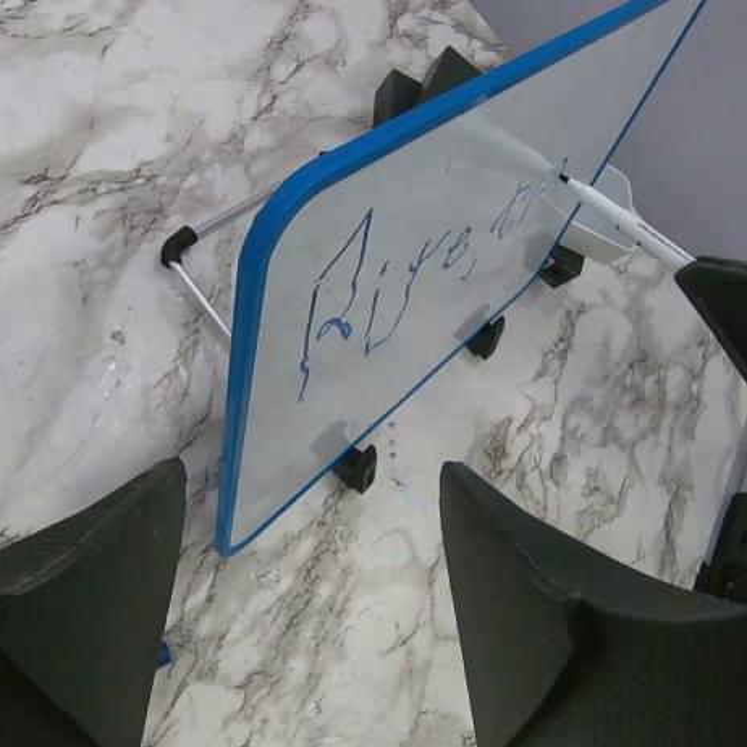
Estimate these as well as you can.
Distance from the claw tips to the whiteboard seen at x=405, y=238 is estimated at 9 cm.
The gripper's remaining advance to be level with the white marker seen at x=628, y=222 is 17 cm.
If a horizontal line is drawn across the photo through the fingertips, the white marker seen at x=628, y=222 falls above it.
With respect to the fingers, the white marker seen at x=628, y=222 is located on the right.
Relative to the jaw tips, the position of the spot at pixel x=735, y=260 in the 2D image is higher.
